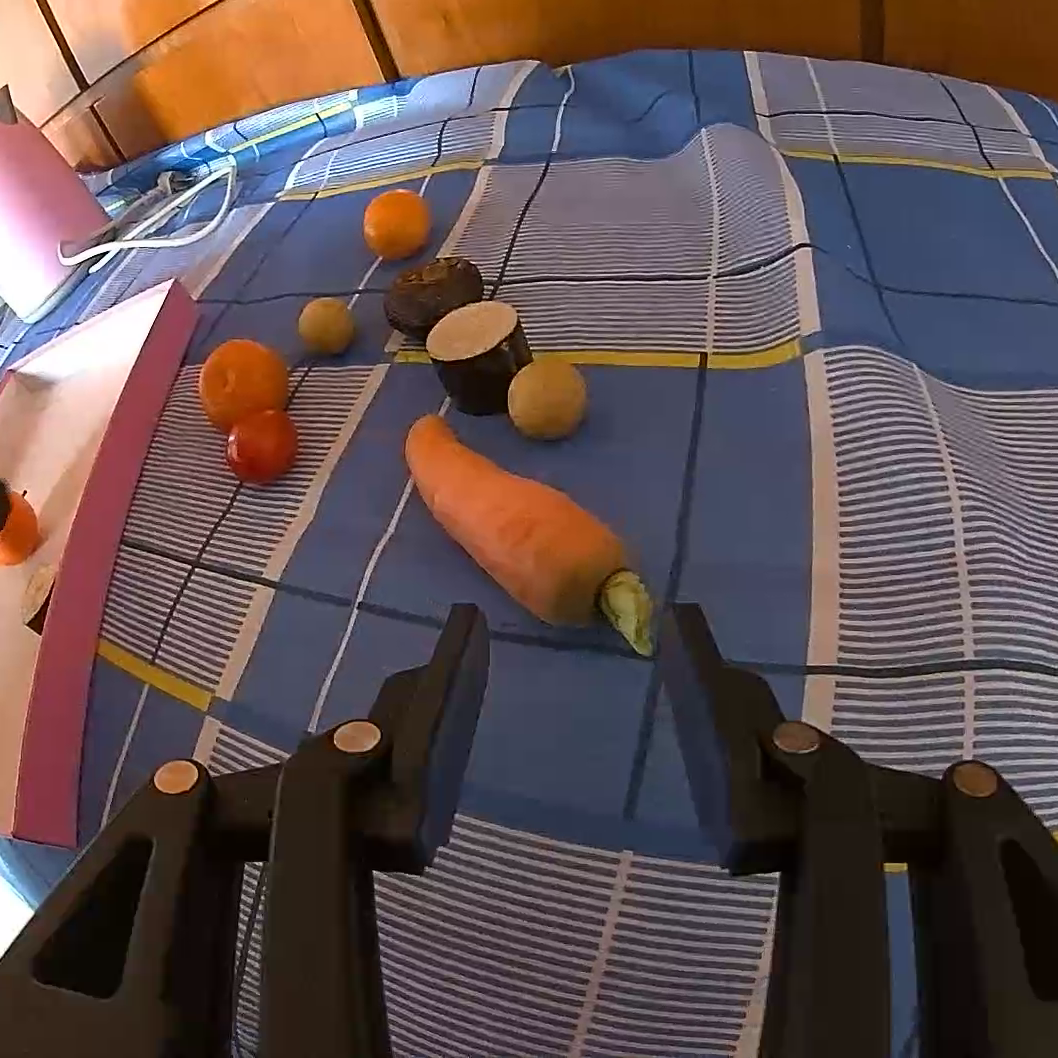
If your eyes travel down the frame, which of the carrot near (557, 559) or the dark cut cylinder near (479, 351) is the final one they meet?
The carrot
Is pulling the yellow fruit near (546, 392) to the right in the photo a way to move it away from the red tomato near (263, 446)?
Yes
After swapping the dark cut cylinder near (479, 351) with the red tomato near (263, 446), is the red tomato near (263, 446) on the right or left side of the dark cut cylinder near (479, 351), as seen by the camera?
Right
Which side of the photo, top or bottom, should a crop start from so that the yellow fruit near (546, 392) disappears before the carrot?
Top
